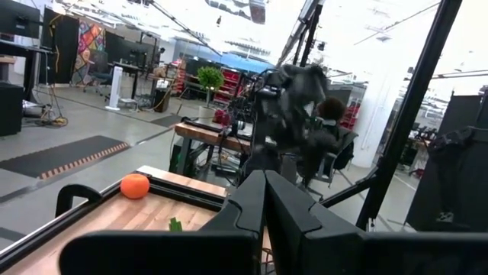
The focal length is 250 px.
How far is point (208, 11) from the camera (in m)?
5.104
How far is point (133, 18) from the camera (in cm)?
525.3
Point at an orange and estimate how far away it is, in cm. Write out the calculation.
Pixel: (134, 183)
Endpoints: (134, 173), (134, 198)
Apparent size = 198 − 173 = 25 px
Actual size ≈ 7.1 cm
Depth = focal length × actual size / apparent size = 250 × 7.1 / 25 = 71.0 cm
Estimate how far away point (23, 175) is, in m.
2.151
